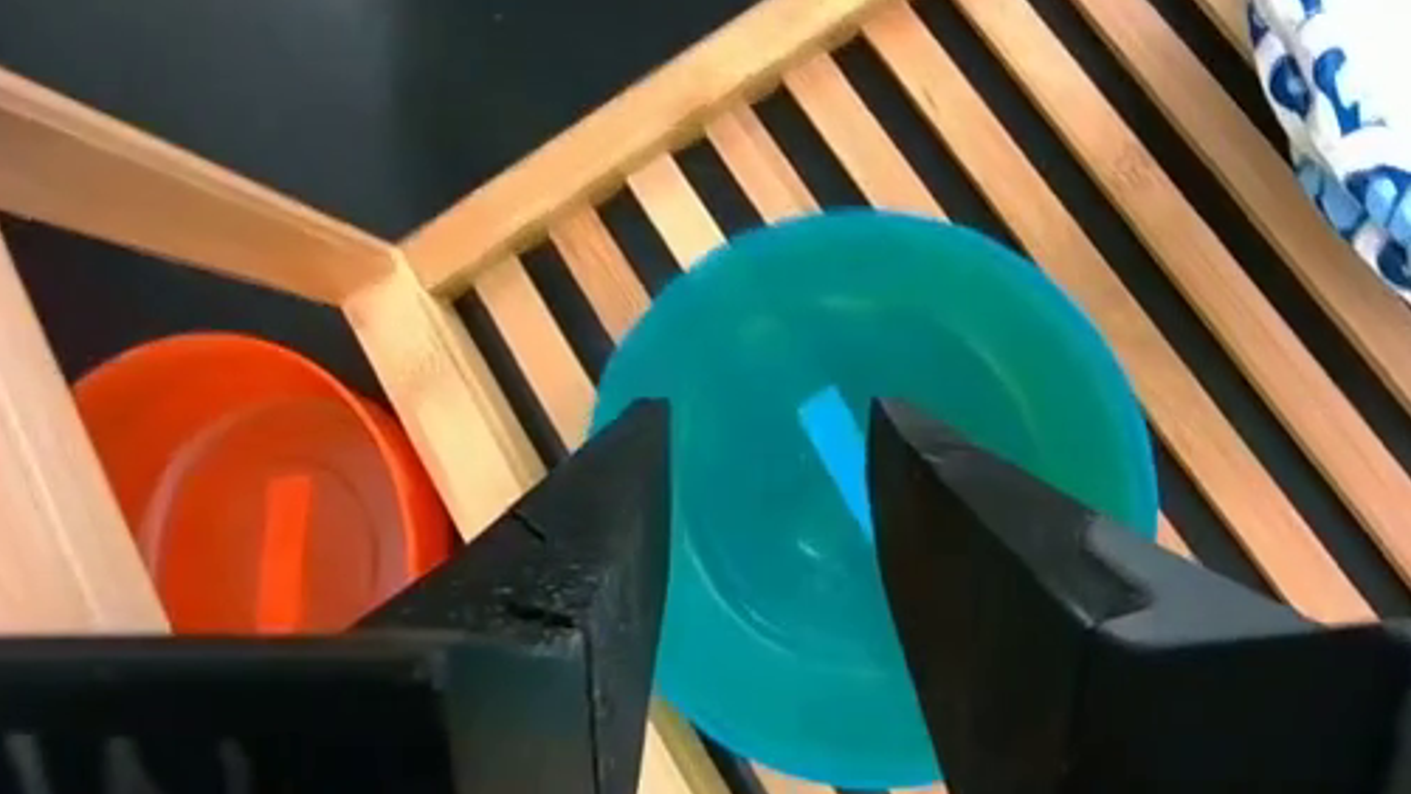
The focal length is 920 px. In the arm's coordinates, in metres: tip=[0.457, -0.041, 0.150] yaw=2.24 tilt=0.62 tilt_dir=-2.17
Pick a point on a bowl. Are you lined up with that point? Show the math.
Bowl: at (854, 308)
Where the gripper would land, going straight down: (854, 487)
Error right in the picture ≈ 0.003 m
Error up in the picture ≈ 0.039 m
Picture right, in the arm's axes = (cos(yaw), sin(yaw)) = (cos(2.24), sin(2.24)) = (-0.620, 0.784)
Picture up, in the arm's axes = (-sin(yaw), cos(yaw)) = (-0.784, -0.620)
Move = error right × picture right + error up × picture up = 0.003 × (-0.620, 0.784) + 0.039 × (-0.784, -0.620) = (-0.032, -0.022) m
Goal = tip + move = (0.457, -0.041) + (-0.032, -0.022) = (0.425, -0.063) m
Distance to move = √((-0.032)² + (-0.022)²) = 0.039 m
Lined up (within 0.02 m)? 0.039 ≥ 0.02, so no
